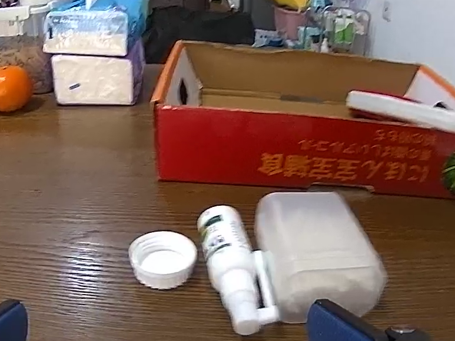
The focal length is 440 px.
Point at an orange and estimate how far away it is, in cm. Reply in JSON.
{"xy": [9, 88], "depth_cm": 50.0}
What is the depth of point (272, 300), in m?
0.237
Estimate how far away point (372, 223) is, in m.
0.329
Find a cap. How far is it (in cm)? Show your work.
Position in the image: (162, 258)
Edges: (129, 260), (196, 260)
Size in the image = 196 - 129 = 67 px
True size ≈ 4.2 cm
Distance = focal length * true size / size in the image = 440 * 4.2 / 67 = 27.6 cm
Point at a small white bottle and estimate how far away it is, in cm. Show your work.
Position in the image: (228, 253)
Edges: (211, 279), (254, 262)
Size in the image = sqrt((254 - 211)^2 + (279 - 262)^2) = 46 px
True size ≈ 2.7 cm
Distance = focal length * true size / size in the image = 440 * 2.7 / 46 = 25.8 cm
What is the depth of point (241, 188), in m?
0.370
